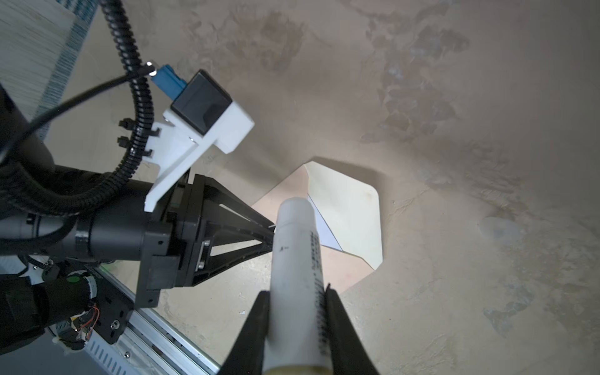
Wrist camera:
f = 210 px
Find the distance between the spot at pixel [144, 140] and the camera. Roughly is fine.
14 centimeters
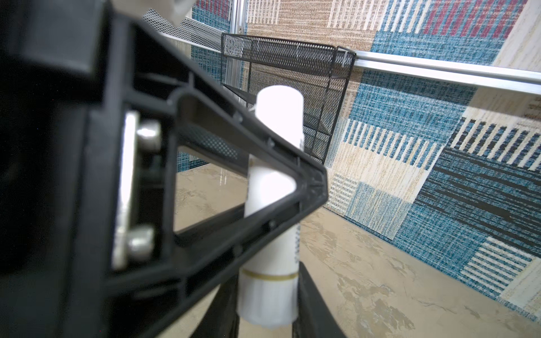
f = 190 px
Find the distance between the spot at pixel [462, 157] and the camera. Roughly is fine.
41 centimeters
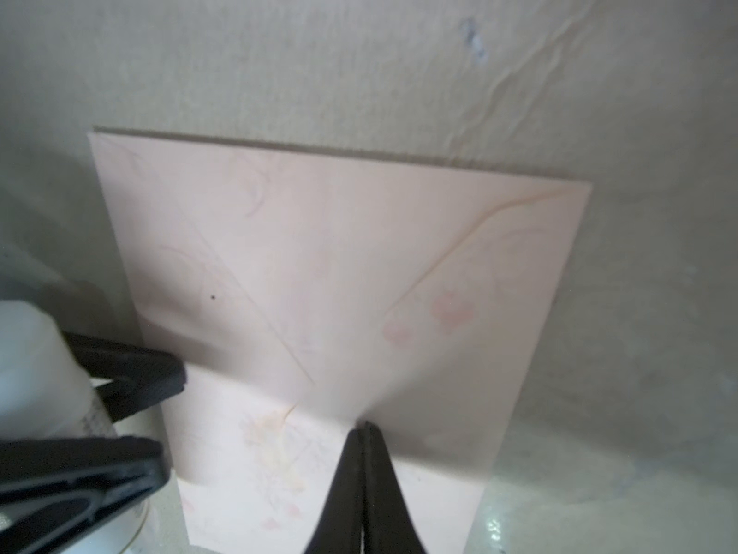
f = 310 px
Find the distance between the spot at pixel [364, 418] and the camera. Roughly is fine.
9 centimeters
